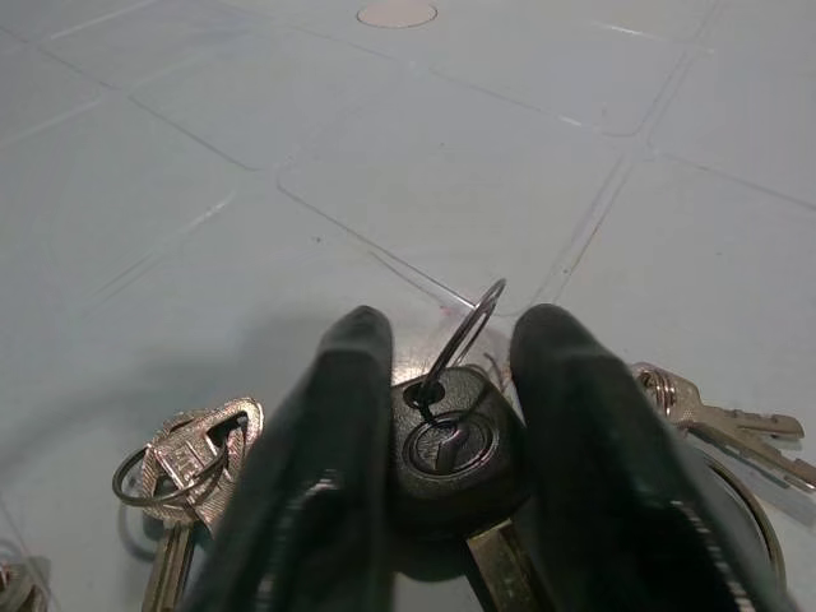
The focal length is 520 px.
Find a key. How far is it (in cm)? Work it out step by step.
Location: (457, 483)
Endpoints: (390, 505), (528, 484)
Apparent size = sqrt((528 - 390)^2 + (505 - 484)^2) = 140 px
Actual size ≈ 2.4 cm
Distance = focal length * actual size / apparent size = 520 * 2.4 / 140 = 8.9 cm
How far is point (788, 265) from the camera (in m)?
0.138
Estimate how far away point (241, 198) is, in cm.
16.9
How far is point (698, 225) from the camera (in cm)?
15.2
